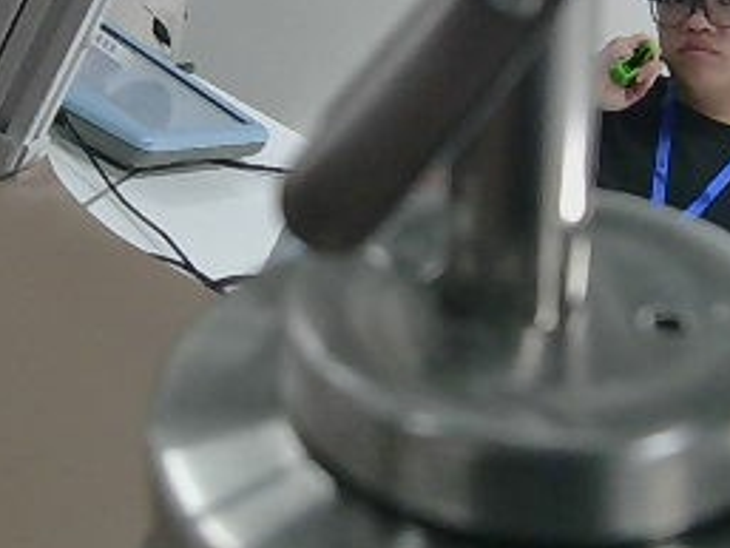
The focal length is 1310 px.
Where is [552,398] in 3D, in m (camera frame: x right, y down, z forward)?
(0.020, 0.013, 0.142)

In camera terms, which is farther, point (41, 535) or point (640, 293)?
point (41, 535)

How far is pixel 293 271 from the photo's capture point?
16.7 centimetres

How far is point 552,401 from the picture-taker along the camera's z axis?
0.142 meters

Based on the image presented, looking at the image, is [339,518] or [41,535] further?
[41,535]

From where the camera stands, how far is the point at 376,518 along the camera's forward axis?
0.146 meters

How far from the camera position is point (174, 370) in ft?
0.565

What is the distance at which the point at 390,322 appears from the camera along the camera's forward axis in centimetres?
15.5

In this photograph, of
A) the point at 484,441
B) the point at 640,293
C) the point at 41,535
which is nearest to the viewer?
the point at 484,441

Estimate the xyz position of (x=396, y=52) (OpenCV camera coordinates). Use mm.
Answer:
(3, -24, 143)

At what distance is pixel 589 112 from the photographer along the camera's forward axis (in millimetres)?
147

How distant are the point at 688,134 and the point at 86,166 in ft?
3.125

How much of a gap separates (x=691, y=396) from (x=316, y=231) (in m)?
0.045

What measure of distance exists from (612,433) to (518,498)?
12 millimetres

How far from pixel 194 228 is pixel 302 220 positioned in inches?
33.81

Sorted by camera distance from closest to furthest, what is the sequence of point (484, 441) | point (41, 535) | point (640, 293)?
point (484, 441) → point (640, 293) → point (41, 535)

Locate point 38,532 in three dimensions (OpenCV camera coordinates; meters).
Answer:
(-0.108, 0.085, 0.447)

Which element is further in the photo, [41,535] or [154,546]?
[41,535]

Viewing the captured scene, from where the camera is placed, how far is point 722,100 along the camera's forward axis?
1.681 meters

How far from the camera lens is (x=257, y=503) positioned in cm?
15.1

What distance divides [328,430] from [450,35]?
0.046 m

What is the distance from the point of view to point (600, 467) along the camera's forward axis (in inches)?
5.40
